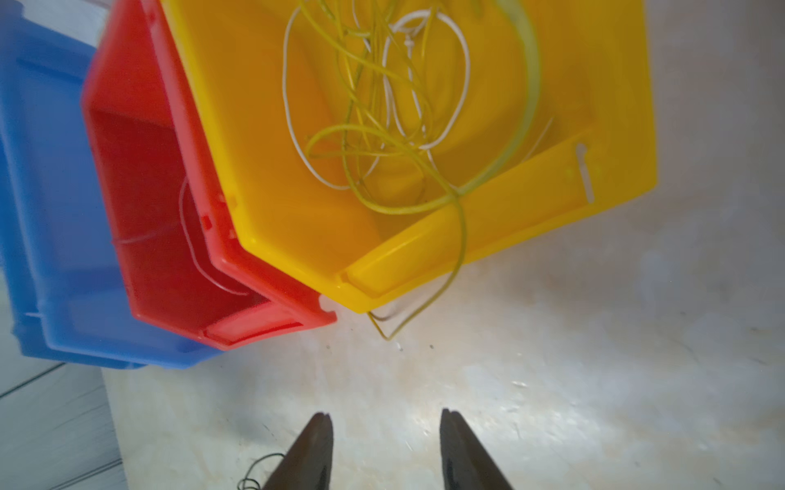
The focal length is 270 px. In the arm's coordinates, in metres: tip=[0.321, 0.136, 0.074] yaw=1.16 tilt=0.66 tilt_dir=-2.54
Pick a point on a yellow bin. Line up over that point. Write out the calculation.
Yellow bin: pixel (233, 38)
Going straight down, the gripper lands at: (453, 348)
Gap right in the image ≈ -0.084 m
Gap up in the image ≈ 0.137 m
Image right, in the arm's axes = (cos(yaw), sin(yaw)) = (cos(1.16), sin(1.16)) = (0.399, 0.917)
Image up, in the arm's axes = (-sin(yaw), cos(yaw)) = (-0.917, 0.399)
Move = gap right · image right + gap up · image up = -0.084 · (0.399, 0.917) + 0.137 · (-0.917, 0.399) = (-0.159, -0.022) m
Goal = tip + move = (0.321, 0.136) + (-0.159, -0.022) = (0.162, 0.114) m
Length of the move = √((-0.159)² + (-0.022)²) = 0.161 m
Lined up before moving (within 0.02 m)? 0.161 ≥ 0.02, so no
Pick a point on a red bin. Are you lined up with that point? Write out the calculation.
Red bin: pixel (202, 290)
Going straight down, the gripper lands at: (453, 348)
Gap right in the image ≈ -0.174 m
Gap up in the image ≈ 0.015 m
Image right, in the arm's axes = (cos(yaw), sin(yaw)) = (cos(1.16), sin(1.16)) = (0.399, 0.917)
Image up, in the arm's axes = (-sin(yaw), cos(yaw)) = (-0.917, 0.399)
Move = gap right · image right + gap up · image up = -0.174 · (0.399, 0.917) + 0.015 · (-0.917, 0.399) = (-0.083, -0.154) m
Goal = tip + move = (0.321, 0.136) + (-0.083, -0.154) = (0.238, -0.018) m
Length of the move = √((-0.083)² + (-0.154)²) = 0.175 m
Lined up (within 0.02 m)? 0.175 ≥ 0.02, so no
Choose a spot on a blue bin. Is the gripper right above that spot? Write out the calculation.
Blue bin: pixel (66, 288)
Going straight down, the gripper lands at: (453, 348)
Gap right in the image ≈ -0.187 m
Gap up in the image ≈ 0.026 m
Image right, in the arm's axes = (cos(yaw), sin(yaw)) = (cos(1.16), sin(1.16)) = (0.399, 0.917)
Image up, in the arm's axes = (-sin(yaw), cos(yaw)) = (-0.917, 0.399)
Move = gap right · image right + gap up · image up = -0.187 · (0.399, 0.917) + 0.026 · (-0.917, 0.399) = (-0.098, -0.161) m
Goal = tip + move = (0.321, 0.136) + (-0.098, -0.161) = (0.223, -0.025) m
Length of the move = √((-0.098)² + (-0.161)²) = 0.188 m
Lined up (within 0.02 m)? 0.188 ≥ 0.02, so no
